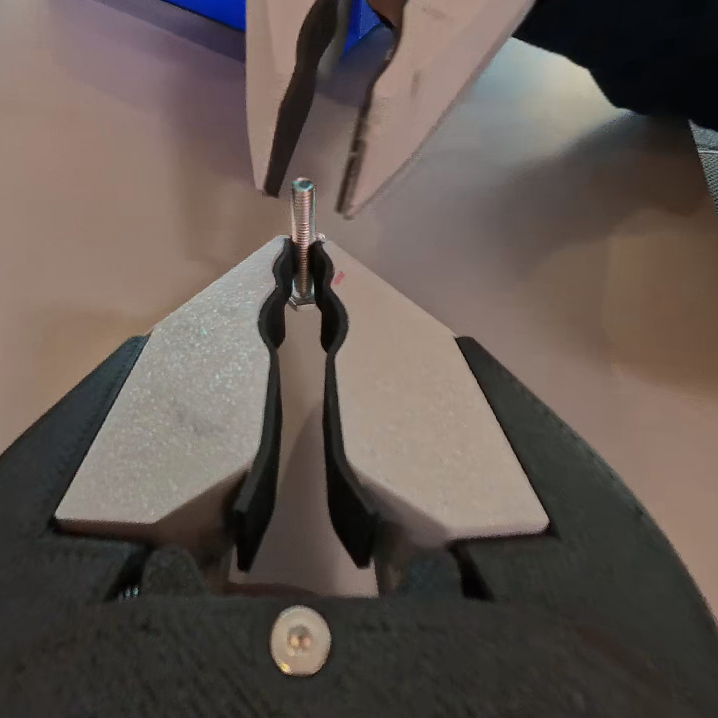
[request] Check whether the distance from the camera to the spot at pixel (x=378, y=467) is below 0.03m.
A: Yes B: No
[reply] B
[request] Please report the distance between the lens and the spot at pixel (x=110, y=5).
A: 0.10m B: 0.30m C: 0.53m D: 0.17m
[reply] B
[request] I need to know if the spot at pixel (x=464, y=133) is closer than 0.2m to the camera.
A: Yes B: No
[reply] B
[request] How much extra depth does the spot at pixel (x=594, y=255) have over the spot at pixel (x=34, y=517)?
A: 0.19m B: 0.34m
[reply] A
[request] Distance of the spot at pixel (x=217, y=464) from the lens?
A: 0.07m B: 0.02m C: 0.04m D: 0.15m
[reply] A
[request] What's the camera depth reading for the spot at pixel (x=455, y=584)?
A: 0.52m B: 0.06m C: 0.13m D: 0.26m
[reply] B
